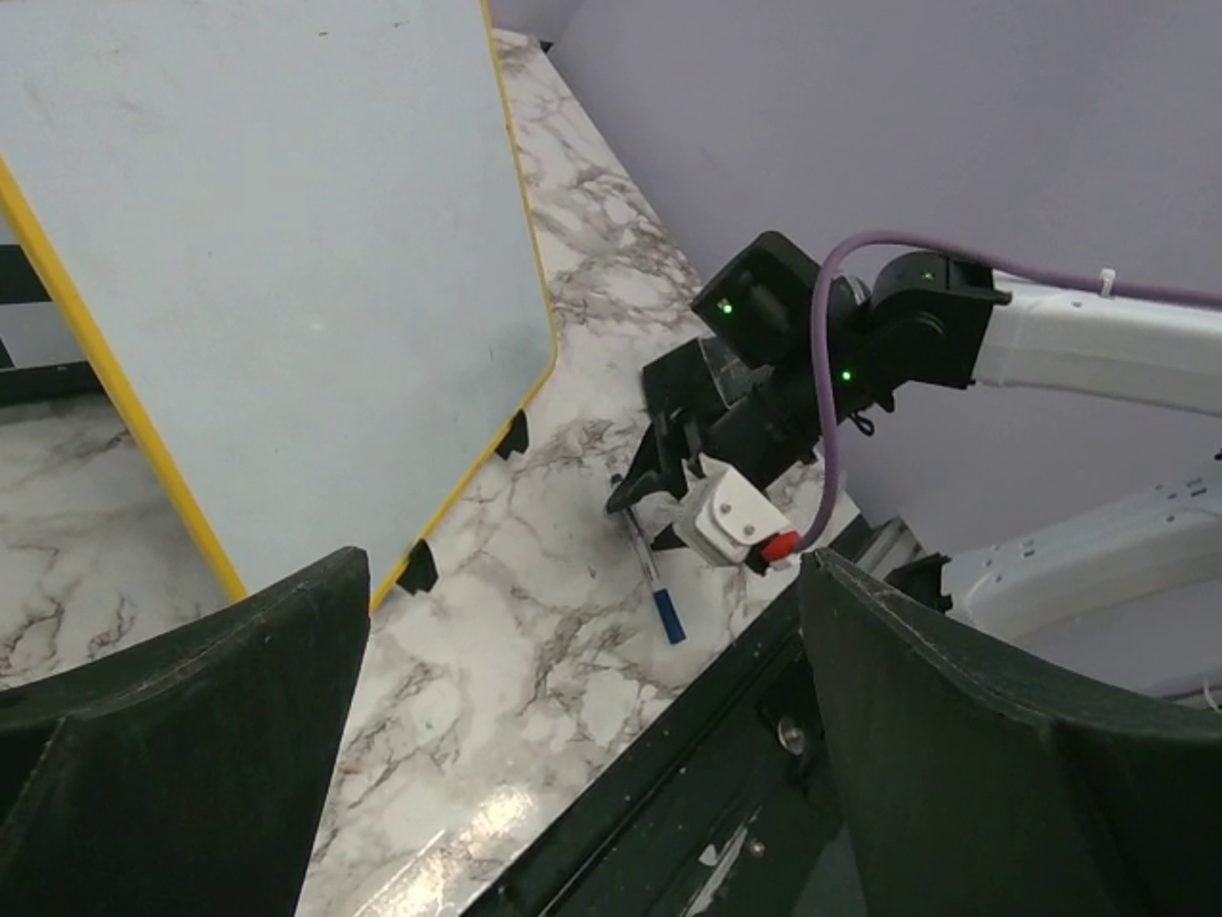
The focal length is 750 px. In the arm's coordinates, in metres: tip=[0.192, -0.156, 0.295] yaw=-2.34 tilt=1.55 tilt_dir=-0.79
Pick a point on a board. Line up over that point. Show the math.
Board: pixel (264, 199)
Where the gripper would land: (205, 831)
Error right in the image ≈ -0.083 m, after correcting for the viewing angle (in raw pixels, the point is right of the landing spot)
Error up in the image ≈ 0.201 m
Image right, in the arm's axes = (cos(yaw), sin(yaw)) = (cos(-2.34), sin(-2.34)) = (-0.696, -0.718)
Image up, in the arm's axes = (-sin(yaw), cos(yaw)) = (0.718, -0.696)
Move = error right × image right + error up × image up = -0.083 × (-0.696, -0.718) + 0.201 × (0.718, -0.696) = (0.202, -0.080) m
Goal = tip + move = (0.192, -0.156) + (0.202, -0.080) = (0.394, -0.236) m
Distance to move = √(0.202² + (-0.080)²) = 0.217 m
Already lined up (within 0.02 m)? 0.217 ≥ 0.02, so no
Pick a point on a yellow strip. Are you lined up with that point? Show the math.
Yellow strip: pixel (14, 205)
Where the gripper would land: (205, 831)
Error right in the image ≈ -0.138 m
Error up in the image ≈ 0.118 m
Image right, in the arm's axes = (cos(yaw), sin(yaw)) = (cos(-2.34), sin(-2.34)) = (-0.696, -0.718)
Image up, in the arm's axes = (-sin(yaw), cos(yaw)) = (0.718, -0.696)
Move = error right × image right + error up × image up = -0.138 × (-0.696, -0.718) + 0.118 × (0.718, -0.696) = (0.181, 0.017) m
Goal = tip + move = (0.192, -0.156) + (0.181, 0.017) = (0.373, -0.139) m
Distance to move = √(0.181² + 0.017²) = 0.182 m
Lined up (within 0.02 m)? 0.182 ≥ 0.02, so no
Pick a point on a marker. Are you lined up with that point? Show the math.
Marker: pixel (673, 625)
Where the gripper would land: (205, 831)
Error right in the image ≈ 0.277 m
Error up in the image ≈ 0.180 m
Image right, in the arm's axes = (cos(yaw), sin(yaw)) = (cos(-2.34), sin(-2.34)) = (-0.696, -0.718)
Image up, in the arm's axes = (-sin(yaw), cos(yaw)) = (0.718, -0.696)
Move = error right × image right + error up × image up = 0.277 × (-0.696, -0.718) + 0.180 × (0.718, -0.696) = (-0.064, -0.324) m
Goal = tip + move = (0.192, -0.156) + (-0.064, -0.324) = (0.128, -0.480) m
Distance to move = √((-0.064)² + (-0.324)²) = 0.330 m
Lined up (within 0.02 m)? 0.330 ≥ 0.02, so no
